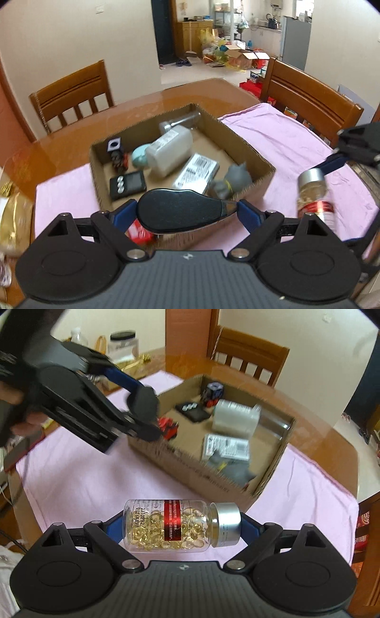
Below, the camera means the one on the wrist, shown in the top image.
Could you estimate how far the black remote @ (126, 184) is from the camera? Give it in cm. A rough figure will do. 30
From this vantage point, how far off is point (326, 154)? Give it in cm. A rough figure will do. 35
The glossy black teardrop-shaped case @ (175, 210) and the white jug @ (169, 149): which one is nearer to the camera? glossy black teardrop-shaped case
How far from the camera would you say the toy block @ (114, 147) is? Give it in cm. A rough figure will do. 32
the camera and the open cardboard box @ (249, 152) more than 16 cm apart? yes
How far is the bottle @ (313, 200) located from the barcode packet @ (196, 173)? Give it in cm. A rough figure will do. 20
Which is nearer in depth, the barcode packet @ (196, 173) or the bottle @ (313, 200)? bottle
